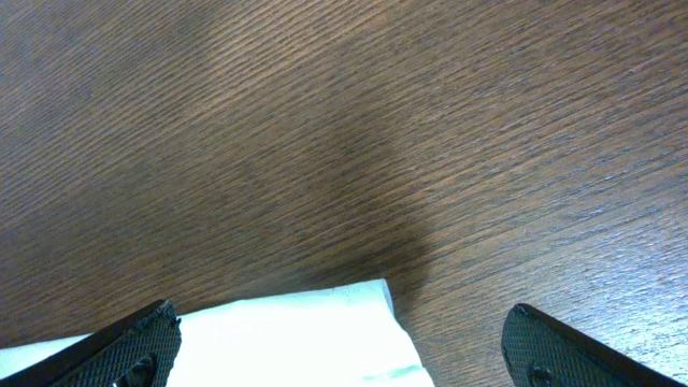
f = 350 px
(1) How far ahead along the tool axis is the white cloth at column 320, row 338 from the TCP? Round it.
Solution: 0.03m.
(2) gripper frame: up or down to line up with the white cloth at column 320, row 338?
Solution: Down.
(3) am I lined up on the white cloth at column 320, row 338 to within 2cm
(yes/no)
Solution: No.
